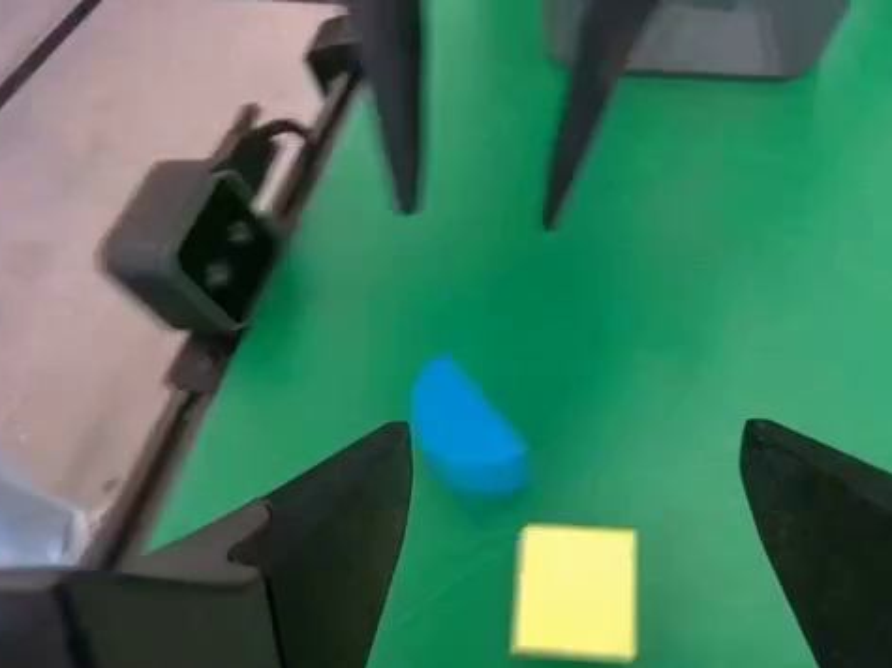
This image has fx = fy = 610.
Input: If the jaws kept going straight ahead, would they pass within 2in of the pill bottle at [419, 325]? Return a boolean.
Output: No pill bottle in view, so I can't say.
Input: Find the yellow cube. Give the pixel, then the depth in inches.
Output: [573, 592], 6in
Input: Where in the image can you see a blue half-round block?
Output: [466, 426]
